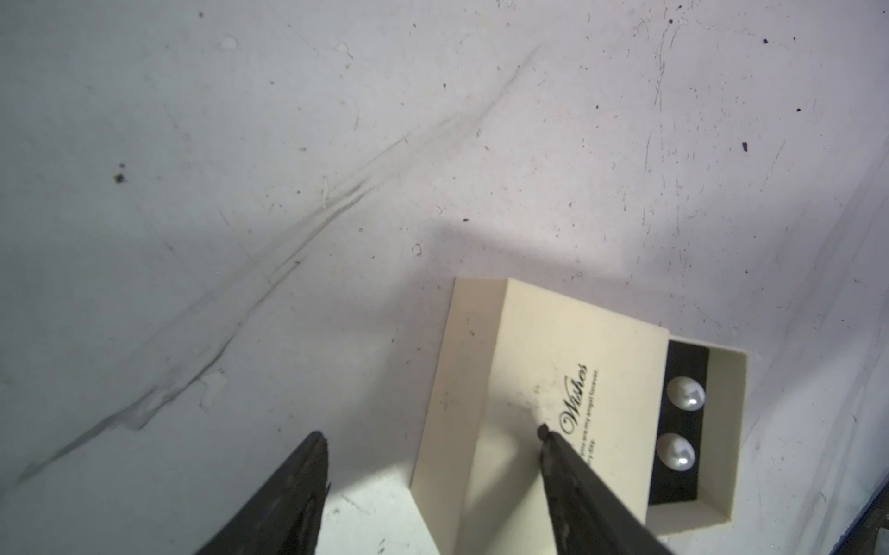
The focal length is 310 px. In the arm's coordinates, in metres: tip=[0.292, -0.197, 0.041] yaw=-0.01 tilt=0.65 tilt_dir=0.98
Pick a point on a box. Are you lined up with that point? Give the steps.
Box: pixel (541, 359)
Going straight down, the gripper lands at: (412, 419)
Gap right in the picture ~ 0.034 m
Gap up in the picture ~ 0.024 m
Picture right, in the arm's axes = (cos(yaw), sin(yaw)) = (cos(-0.01), sin(-0.01)) = (1.000, -0.010)
Picture up, in the arm's axes = (-sin(yaw), cos(yaw)) = (0.010, 1.000)
Move = gap right * picture right + gap up * picture up = 0.034 * (1.000, -0.010) + 0.024 * (0.010, 1.000) = (0.034, 0.024) m
New position = tip + move = (0.292, -0.197) + (0.034, 0.024) = (0.326, -0.173) m
Distance to move = sqrt(0.034**2 + 0.024**2) = 0.042 m
Lined up (within 0.02 m)? 0.042 >= 0.02, so no
